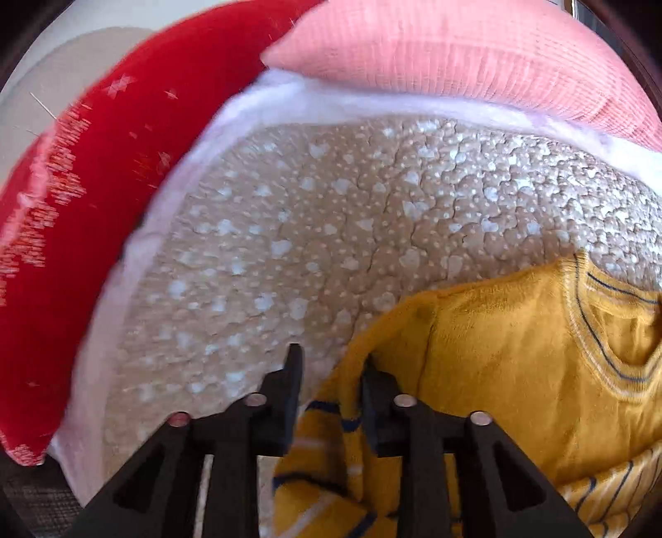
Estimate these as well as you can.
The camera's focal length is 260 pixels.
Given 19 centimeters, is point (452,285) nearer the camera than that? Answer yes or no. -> Yes
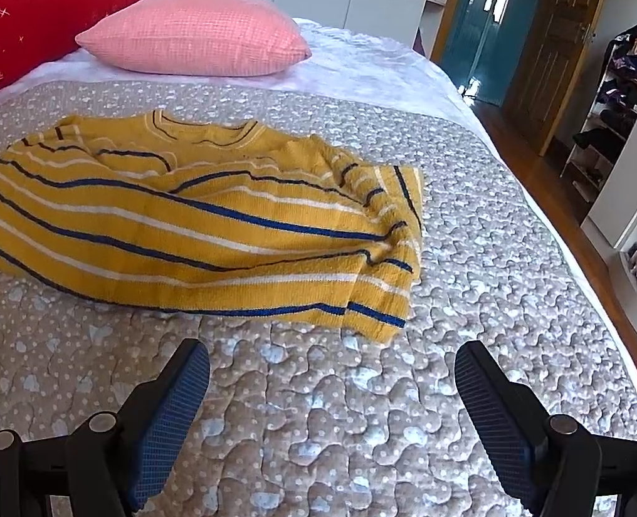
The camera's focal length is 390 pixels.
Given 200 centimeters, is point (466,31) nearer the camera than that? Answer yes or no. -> No
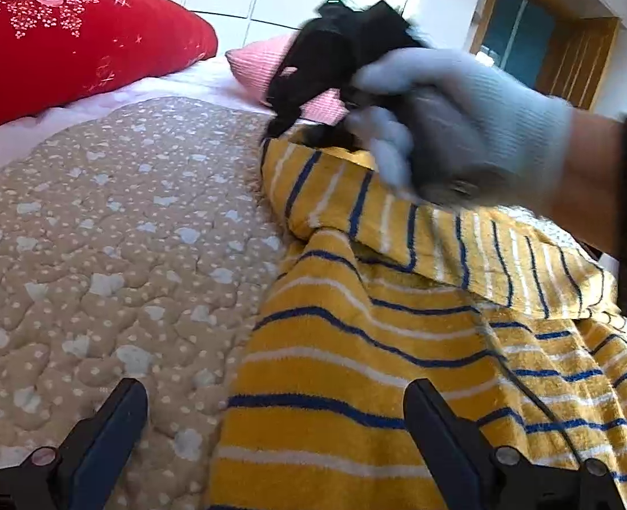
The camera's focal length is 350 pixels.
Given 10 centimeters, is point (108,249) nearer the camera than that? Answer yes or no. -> No
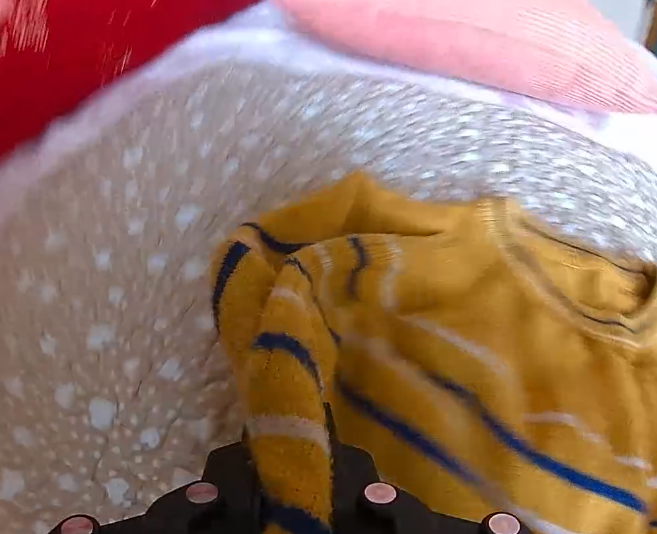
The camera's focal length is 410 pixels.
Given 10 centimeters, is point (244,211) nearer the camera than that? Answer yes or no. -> No
